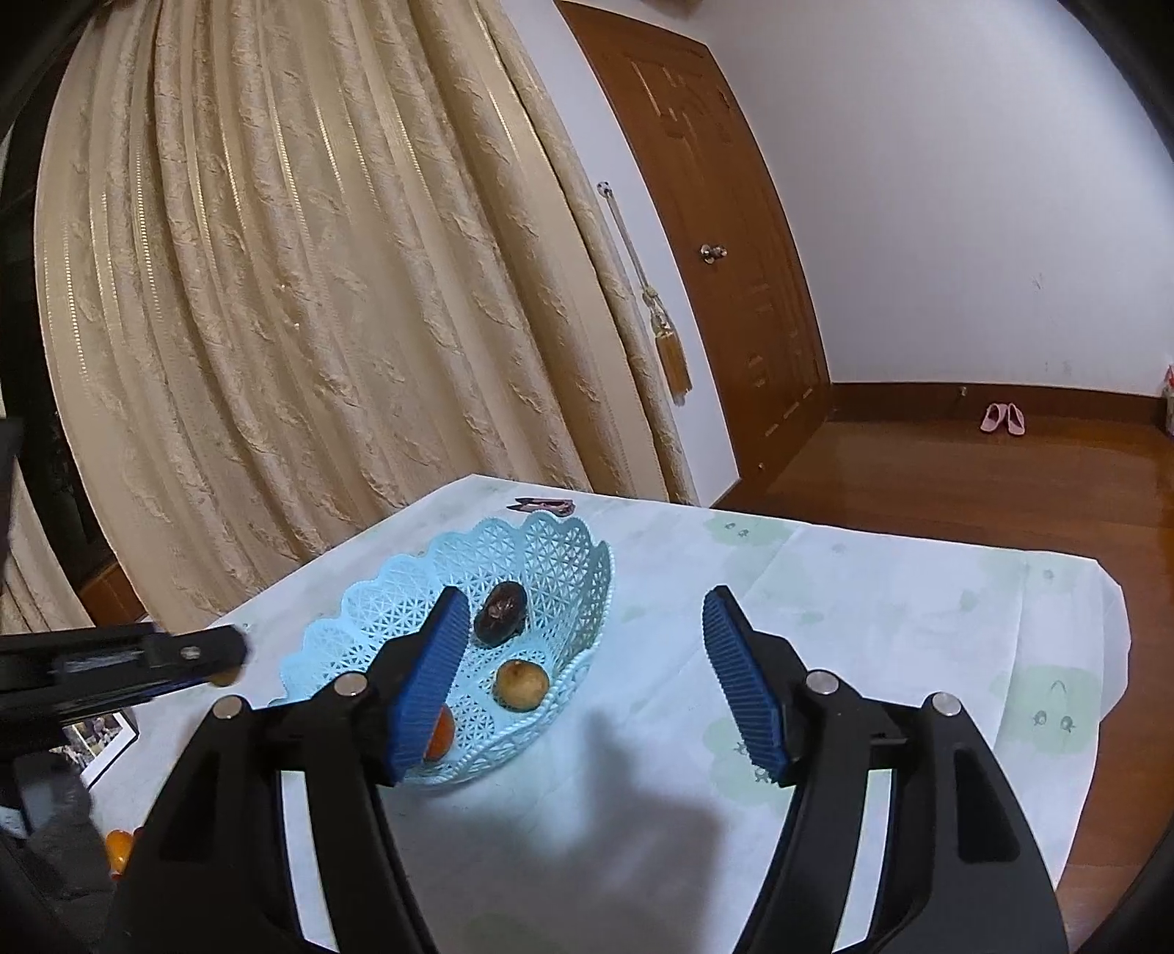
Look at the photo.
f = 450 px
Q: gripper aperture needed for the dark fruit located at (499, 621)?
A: approximately 2.8 cm
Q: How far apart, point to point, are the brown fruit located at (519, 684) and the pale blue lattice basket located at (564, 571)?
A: approximately 8.5 cm
